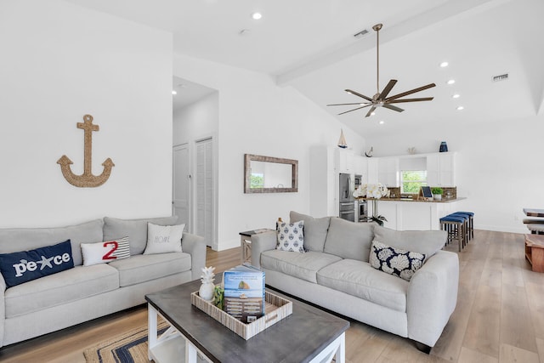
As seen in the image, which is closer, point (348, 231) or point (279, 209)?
point (348, 231)

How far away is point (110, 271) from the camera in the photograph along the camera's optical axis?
248 cm

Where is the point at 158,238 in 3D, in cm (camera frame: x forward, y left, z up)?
(308, 128, -64)

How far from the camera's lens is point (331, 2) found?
132 inches

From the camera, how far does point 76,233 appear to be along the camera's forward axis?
2721 millimetres

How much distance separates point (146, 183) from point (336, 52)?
377 centimetres

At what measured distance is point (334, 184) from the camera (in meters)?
6.70

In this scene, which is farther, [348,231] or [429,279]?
[348,231]

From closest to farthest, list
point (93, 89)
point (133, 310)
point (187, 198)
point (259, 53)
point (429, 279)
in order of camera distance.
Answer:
1. point (429, 279)
2. point (133, 310)
3. point (93, 89)
4. point (259, 53)
5. point (187, 198)

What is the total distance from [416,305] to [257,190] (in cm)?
377

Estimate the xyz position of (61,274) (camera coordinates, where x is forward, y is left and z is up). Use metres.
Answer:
(2.34, 1.81, -0.80)

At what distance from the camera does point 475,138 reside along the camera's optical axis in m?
7.15

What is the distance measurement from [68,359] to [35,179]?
1.83 meters

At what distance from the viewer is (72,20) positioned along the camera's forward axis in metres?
3.04

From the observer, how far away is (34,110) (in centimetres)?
279

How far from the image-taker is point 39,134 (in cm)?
282

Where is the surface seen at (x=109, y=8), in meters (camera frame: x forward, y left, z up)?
(3.20, 1.92, 2.03)

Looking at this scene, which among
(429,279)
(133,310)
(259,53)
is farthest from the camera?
(259,53)

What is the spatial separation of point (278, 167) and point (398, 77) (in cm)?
290

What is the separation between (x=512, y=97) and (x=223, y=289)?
7.07 metres

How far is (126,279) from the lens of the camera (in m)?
2.54

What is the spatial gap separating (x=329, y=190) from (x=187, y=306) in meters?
5.13

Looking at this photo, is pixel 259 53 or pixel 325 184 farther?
pixel 325 184
